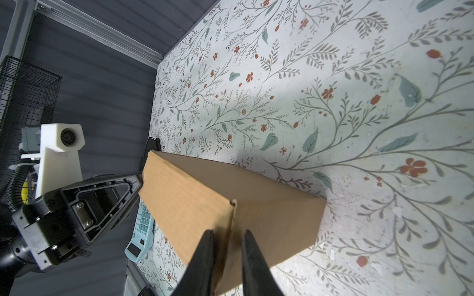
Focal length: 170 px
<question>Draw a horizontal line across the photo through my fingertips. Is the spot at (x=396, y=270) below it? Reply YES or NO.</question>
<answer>YES.</answer>
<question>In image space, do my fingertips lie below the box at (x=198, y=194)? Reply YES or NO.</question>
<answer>YES.</answer>
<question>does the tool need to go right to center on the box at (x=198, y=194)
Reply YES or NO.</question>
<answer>NO.</answer>
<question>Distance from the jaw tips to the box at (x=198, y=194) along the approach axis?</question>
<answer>About 1 in along the axis.</answer>
